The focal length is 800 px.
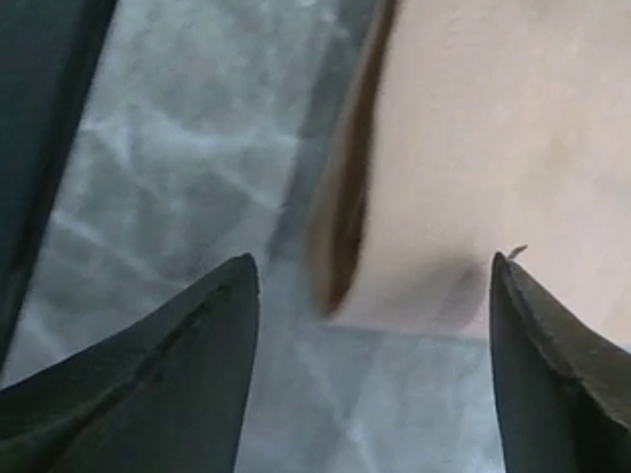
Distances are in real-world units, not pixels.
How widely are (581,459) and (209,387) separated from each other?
6.0 centimetres

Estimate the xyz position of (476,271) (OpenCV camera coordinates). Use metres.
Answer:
(0.036, 0.008, 0.174)

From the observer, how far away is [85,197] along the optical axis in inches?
6.01

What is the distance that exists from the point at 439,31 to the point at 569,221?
0.184 ft

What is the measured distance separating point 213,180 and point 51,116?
0.103ft

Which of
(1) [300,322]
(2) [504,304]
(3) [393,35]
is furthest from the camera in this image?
(1) [300,322]

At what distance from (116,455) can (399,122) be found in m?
0.097

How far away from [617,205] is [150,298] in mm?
107

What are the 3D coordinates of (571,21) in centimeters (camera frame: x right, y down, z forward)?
(5.4, -4.5, 16.1)

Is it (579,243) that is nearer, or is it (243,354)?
(243,354)

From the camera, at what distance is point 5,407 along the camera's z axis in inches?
3.42

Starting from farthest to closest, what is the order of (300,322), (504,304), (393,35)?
(300,322), (393,35), (504,304)

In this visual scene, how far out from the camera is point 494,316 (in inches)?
5.40

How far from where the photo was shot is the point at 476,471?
20.2cm

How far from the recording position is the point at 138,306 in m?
0.163

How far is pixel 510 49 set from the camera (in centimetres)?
16.0

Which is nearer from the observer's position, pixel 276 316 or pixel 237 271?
pixel 237 271

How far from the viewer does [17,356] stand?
0.530 ft

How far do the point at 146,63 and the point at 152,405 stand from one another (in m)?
0.073

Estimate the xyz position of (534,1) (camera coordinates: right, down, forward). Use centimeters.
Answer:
(4.5, -4.9, 15.7)

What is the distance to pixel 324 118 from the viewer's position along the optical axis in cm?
15.7

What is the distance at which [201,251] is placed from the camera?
162 mm

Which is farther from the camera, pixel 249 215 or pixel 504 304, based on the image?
pixel 249 215
